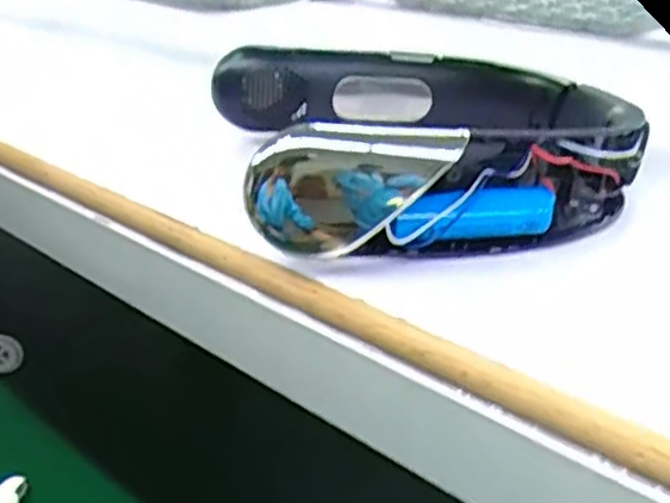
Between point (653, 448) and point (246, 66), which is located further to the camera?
point (246, 66)

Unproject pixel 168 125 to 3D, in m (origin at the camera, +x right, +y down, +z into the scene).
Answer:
(-0.259, -0.196, 1.170)

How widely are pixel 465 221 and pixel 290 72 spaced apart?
18.0 cm

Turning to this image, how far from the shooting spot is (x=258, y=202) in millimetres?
286

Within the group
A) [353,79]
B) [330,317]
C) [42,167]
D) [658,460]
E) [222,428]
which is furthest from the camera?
[222,428]

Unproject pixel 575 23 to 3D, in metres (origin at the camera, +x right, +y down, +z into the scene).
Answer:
(0.264, -0.251, 0.832)

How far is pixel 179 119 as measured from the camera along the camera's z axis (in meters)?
1.183

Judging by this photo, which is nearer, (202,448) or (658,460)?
(658,460)

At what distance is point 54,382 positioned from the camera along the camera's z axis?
40.63 inches

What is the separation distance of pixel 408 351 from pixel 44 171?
0.796ft

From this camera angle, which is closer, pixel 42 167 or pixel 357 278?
pixel 357 278

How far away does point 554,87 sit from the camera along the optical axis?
41.5 centimetres

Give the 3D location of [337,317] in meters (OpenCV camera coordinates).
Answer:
(0.001, 0.025, 0.282)

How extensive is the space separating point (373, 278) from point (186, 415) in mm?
885

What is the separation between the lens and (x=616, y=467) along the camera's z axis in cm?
22.0

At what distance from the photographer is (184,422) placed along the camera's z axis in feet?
3.732

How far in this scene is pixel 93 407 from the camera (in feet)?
3.441

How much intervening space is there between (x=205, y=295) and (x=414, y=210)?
57.5cm

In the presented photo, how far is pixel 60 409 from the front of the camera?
3.474ft

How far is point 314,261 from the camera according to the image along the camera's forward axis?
0.951 ft

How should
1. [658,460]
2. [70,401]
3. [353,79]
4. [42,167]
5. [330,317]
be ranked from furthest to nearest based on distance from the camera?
[70,401], [353,79], [42,167], [330,317], [658,460]

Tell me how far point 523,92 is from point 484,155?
5.82 inches

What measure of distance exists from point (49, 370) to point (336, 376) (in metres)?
0.398
